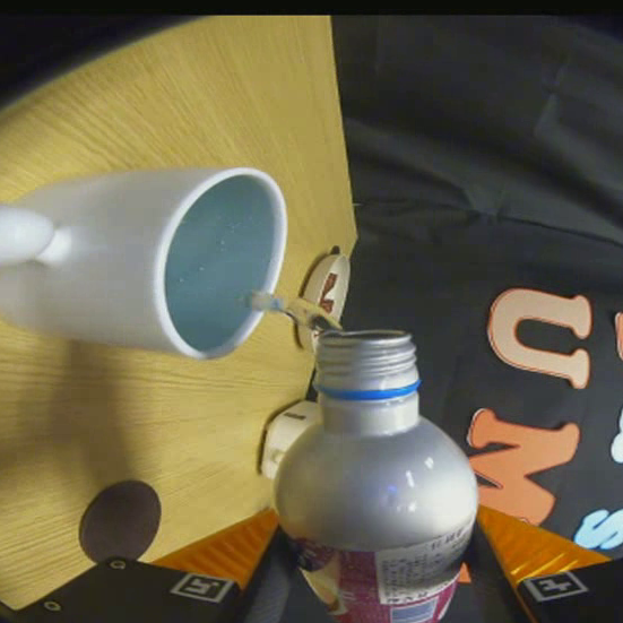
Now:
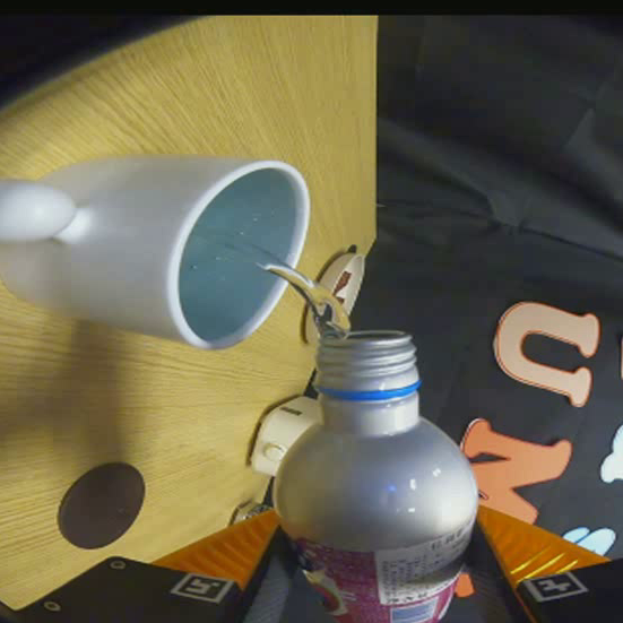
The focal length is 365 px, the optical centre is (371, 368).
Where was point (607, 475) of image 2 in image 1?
[619, 455]
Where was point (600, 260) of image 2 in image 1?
[584, 240]
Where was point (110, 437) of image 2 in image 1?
[119, 455]
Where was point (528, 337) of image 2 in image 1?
[521, 323]
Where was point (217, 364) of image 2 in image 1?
[216, 375]
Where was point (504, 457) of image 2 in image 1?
[513, 445]
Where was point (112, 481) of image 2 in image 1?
[128, 499]
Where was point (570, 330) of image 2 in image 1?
[562, 313]
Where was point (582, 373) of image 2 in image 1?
[580, 355]
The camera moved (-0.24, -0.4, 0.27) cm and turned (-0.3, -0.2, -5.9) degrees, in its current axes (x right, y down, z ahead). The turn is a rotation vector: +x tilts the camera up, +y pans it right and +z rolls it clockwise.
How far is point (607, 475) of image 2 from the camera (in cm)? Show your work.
Match in image 1: (619, 455)
Lens distortion: too large to triangulate
Estimated depth: about 67.7 cm
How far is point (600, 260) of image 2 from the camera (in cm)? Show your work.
Match in image 1: (584, 240)
Lens distortion: too large to triangulate
Estimated depth: about 69.2 cm
